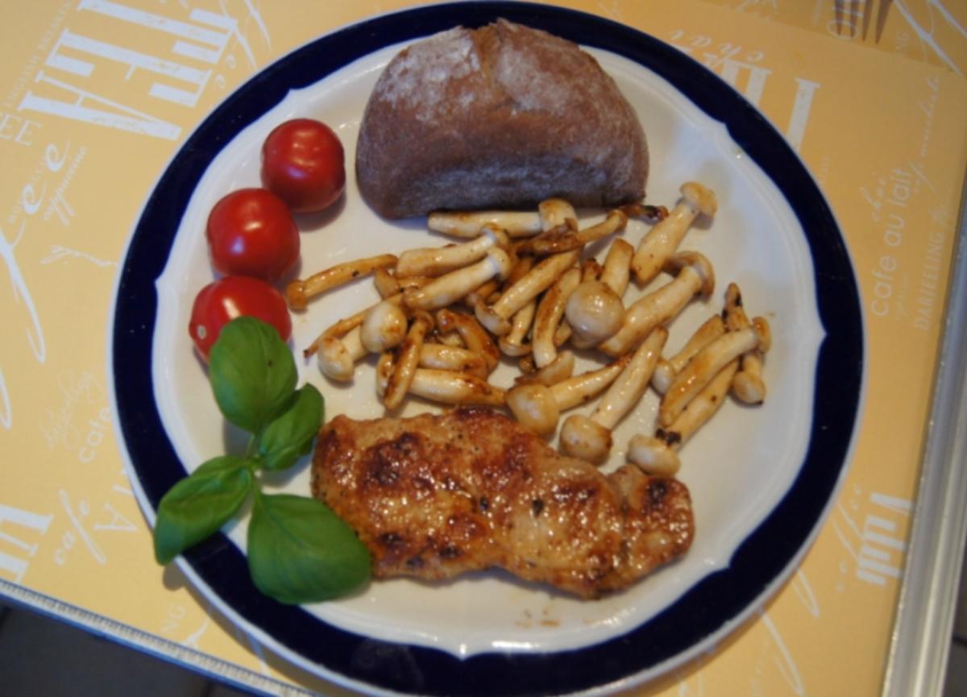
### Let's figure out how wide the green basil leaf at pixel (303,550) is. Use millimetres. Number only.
34

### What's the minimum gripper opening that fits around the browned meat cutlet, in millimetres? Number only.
51

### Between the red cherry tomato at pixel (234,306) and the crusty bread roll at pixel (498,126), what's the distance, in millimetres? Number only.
119

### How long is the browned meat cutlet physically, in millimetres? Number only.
130

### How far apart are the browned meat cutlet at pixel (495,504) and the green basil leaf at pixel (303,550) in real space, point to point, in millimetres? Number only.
66

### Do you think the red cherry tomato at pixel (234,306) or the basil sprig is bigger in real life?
basil sprig

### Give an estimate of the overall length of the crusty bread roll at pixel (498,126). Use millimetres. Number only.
107

